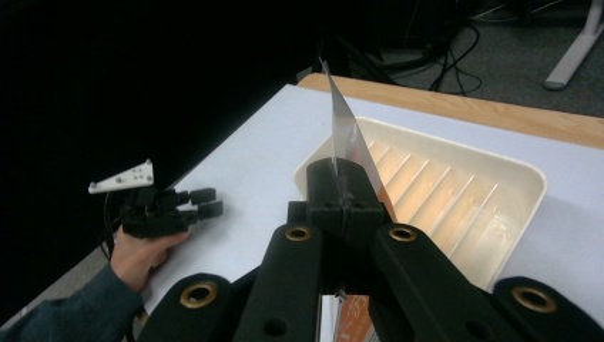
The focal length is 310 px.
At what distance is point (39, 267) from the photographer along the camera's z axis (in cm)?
93.2

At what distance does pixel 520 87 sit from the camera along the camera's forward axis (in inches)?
54.17

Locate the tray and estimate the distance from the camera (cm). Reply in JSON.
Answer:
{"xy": [462, 195], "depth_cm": 36.3}

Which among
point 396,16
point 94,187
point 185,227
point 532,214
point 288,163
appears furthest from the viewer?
point 396,16

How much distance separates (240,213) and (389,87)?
38.2cm

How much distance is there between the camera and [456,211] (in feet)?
1.21

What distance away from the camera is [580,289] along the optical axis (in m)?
0.28

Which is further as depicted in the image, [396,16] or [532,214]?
[396,16]

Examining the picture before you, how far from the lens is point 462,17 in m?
1.72

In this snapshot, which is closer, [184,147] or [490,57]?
[184,147]

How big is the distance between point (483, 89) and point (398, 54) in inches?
24.03

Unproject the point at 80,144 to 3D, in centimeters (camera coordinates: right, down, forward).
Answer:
(-66.1, -7.8, 92.0)

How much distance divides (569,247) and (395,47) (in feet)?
5.95

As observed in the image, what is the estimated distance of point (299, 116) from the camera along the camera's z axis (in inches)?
24.90

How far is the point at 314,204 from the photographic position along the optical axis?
83mm

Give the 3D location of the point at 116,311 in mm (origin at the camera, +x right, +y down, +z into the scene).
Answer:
(-250, 190, 415)

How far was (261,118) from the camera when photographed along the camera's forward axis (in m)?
0.67

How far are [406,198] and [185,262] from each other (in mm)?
336
